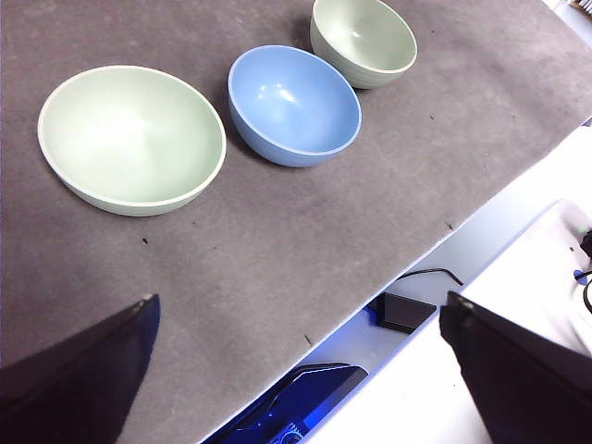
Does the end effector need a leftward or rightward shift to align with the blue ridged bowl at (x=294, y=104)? left
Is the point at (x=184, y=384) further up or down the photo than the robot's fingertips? down
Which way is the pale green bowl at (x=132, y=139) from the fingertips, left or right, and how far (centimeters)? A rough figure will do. left 15 cm
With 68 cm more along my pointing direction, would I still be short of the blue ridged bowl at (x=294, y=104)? no
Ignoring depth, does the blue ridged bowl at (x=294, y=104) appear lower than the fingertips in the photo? no
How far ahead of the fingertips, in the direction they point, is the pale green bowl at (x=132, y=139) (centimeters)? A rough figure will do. 28 cm
